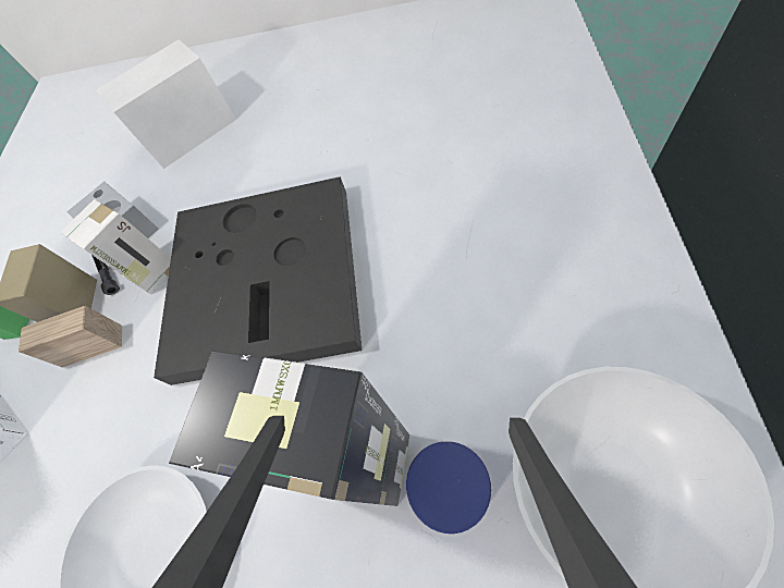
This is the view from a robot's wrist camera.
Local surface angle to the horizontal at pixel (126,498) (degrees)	42
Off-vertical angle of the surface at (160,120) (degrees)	0
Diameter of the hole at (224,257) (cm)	1.9
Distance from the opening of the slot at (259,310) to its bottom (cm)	2.2
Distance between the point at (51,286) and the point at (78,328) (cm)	6.5
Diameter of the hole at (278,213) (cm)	1.1
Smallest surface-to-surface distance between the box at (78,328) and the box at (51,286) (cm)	1.3
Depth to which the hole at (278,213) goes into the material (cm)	0.5
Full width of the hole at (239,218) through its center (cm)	3.7
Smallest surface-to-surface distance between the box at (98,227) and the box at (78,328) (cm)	4.0
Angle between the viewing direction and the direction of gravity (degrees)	29
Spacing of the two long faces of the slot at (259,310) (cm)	1.9
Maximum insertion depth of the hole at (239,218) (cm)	0.6
